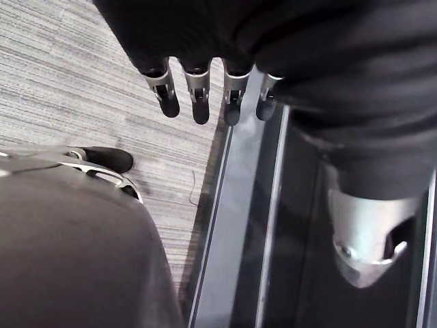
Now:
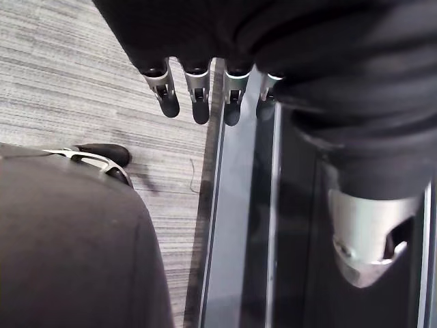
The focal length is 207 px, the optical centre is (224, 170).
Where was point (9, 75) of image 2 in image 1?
[25, 71]
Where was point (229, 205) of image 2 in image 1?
[227, 221]
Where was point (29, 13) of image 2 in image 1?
[52, 14]
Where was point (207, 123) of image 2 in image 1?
[213, 137]
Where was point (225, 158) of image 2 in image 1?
[228, 174]
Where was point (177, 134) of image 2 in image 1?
[182, 145]
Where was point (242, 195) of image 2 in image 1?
[241, 212]
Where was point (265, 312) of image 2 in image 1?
out of view
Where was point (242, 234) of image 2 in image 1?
[237, 251]
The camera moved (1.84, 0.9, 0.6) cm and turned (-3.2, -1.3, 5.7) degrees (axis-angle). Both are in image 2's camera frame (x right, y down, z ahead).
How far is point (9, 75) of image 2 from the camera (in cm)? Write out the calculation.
Same point in image 1: (25, 71)
Lens distortion: small
Without the rotation = (25, 71) rotated by (3.2, 1.3, -5.7) degrees = (20, 79)
Shift in x = 20 - 9 = 11 px
Pixels from centre = 20 - 224 = -204 px
Depth = (focal length * move right - pixels from centre * move ahead) / shift = (207 * 1.84 - (-204) * 0.6) / 11 = (380.88 - (-122.4)) / 11 = 503.28 / 11 = 45.8 cm
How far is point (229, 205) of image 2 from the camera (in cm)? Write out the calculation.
Same point in image 1: (227, 221)
Lens distortion: small
Without the rotation = (227, 221) rotated by (3.2, 1.3, -5.7) degrees = (236, 208)
Shift in x = 236 - 229 = 7 px, too small to triangulate
Depth ~ 52.2 cm
